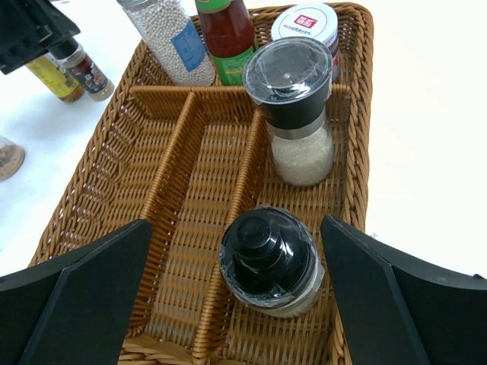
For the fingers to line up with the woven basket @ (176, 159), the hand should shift 66 mm left.
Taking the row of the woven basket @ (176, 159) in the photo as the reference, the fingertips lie below it.
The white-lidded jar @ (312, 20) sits 220 mm from the gripper's fingertips.
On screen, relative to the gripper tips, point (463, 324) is lower.
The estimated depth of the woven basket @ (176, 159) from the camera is 318 mm.
